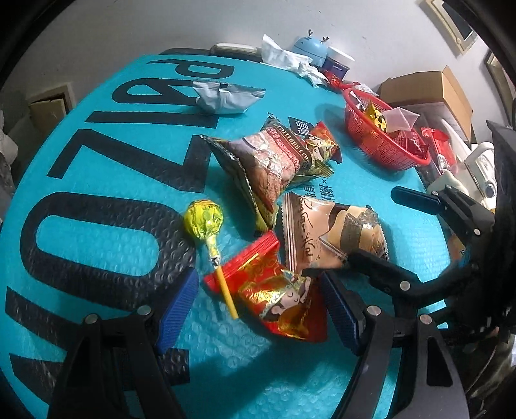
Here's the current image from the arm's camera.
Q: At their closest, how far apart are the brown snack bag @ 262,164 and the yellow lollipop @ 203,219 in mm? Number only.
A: 15
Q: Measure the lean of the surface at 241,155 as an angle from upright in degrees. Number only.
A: 30
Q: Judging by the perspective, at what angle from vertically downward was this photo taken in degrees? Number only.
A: 34
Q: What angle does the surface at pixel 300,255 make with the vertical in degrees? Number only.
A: 37
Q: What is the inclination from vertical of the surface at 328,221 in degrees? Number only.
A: 86
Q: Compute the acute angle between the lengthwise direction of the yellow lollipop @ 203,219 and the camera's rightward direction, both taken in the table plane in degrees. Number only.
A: 69
